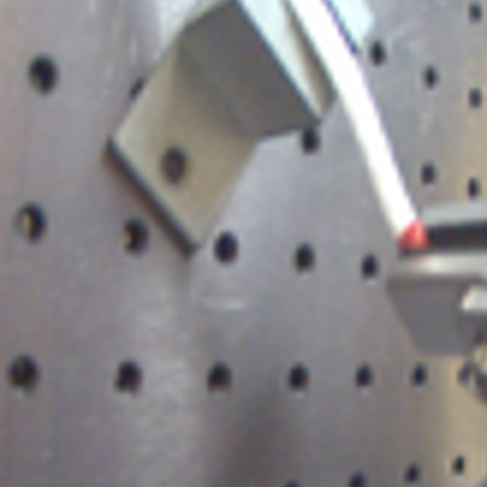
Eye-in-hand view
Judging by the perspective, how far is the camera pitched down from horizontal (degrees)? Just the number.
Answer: 58
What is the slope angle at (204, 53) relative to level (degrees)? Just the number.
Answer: 86
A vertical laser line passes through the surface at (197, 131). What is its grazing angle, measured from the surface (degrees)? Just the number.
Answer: 89
